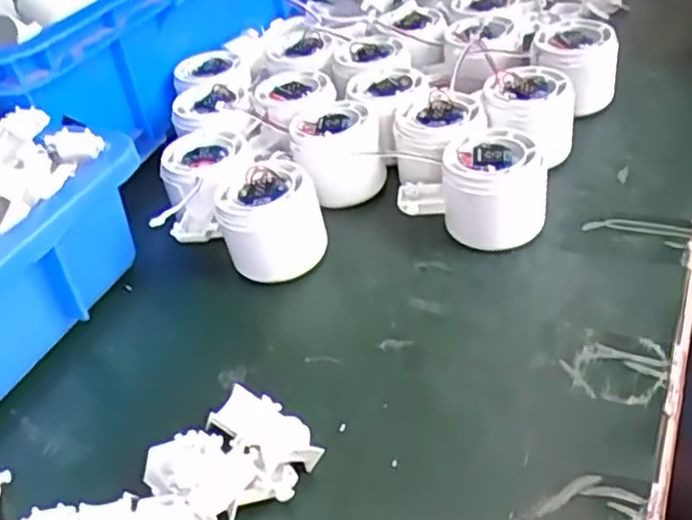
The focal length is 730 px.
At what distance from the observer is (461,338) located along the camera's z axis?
1.224 feet

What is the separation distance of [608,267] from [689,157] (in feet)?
1.122

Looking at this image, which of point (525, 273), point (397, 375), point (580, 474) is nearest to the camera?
point (580, 474)

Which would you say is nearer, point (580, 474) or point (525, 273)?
point (580, 474)

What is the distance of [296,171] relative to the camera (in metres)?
0.418

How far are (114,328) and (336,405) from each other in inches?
6.19

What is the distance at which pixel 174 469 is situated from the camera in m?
0.323

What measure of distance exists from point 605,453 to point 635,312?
0.086 metres

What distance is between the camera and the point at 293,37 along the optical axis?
57.6cm

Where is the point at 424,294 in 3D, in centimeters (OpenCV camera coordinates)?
(4.4, 1.9, 40.5)

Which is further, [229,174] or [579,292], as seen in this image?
[229,174]

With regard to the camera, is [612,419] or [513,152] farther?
[513,152]

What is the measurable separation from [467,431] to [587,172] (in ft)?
0.709

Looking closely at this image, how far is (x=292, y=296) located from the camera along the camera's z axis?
0.422m

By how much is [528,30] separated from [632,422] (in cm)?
39.7

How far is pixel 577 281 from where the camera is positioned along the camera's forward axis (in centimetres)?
39.7

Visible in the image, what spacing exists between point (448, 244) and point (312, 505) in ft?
0.603

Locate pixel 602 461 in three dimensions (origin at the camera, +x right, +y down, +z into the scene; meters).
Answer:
(0.109, 0.085, 0.309)

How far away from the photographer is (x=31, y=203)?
37.3 cm

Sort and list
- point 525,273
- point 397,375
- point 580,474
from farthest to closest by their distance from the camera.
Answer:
point 525,273
point 397,375
point 580,474

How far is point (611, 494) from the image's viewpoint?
0.295m

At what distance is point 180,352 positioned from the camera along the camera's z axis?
1.338 feet

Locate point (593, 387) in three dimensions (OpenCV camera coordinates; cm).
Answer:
(11.5, 5.9, 33.7)
